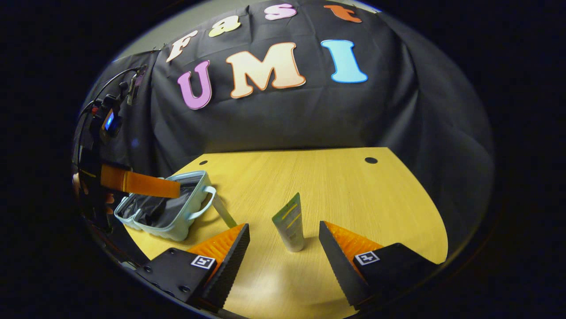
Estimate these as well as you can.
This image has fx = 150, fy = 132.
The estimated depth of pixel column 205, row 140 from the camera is 33 in.
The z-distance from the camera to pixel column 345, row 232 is 5 in.
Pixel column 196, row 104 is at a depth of 27 in.
